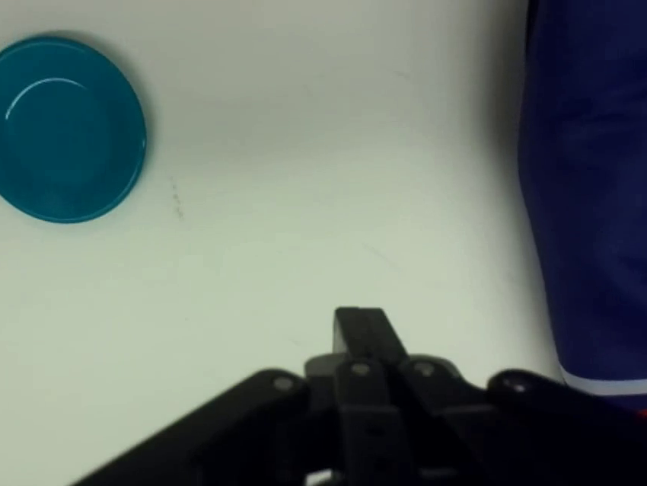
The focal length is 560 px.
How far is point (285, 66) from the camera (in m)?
0.305
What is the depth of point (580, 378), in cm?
28.1
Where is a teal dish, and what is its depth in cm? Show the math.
Location: (57, 129)
Edges: (57, 37), (57, 222)
Apparent span = 222 - 37 = 185 px
Physical span: about 9.8 cm
Distance from the camera = focal length * physical span / apparent span = 560 * 9.8 / 185 = 29.7 cm
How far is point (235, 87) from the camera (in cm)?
30.8
